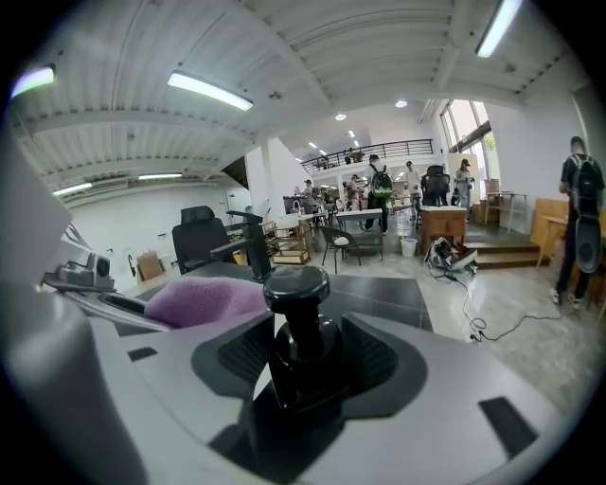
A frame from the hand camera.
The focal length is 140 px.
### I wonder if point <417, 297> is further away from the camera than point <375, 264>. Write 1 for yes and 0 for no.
0

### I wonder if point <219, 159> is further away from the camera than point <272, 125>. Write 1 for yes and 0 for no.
1

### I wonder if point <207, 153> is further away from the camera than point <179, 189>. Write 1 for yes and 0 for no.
0

